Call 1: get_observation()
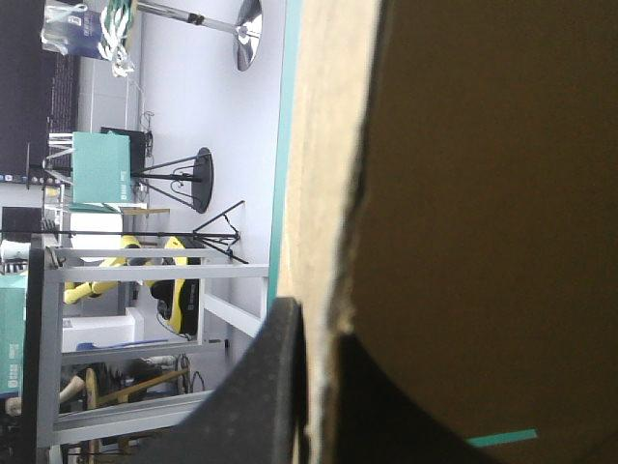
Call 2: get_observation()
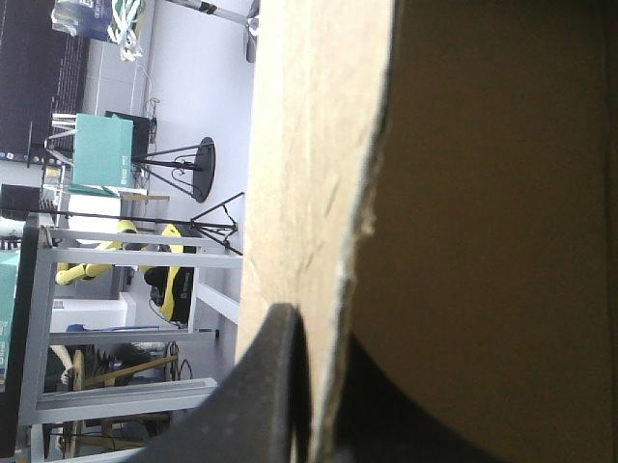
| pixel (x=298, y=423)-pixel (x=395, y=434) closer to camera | Pixel (x=395, y=434). |
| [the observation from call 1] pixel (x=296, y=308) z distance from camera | 10.8 cm. |
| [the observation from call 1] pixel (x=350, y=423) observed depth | 6.8 cm. |
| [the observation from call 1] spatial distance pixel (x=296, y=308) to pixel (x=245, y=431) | 4.4 cm. |
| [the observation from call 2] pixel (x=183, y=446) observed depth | 6.1 cm. |
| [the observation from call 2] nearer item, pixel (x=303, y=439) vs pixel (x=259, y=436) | Pixel (x=259, y=436). |
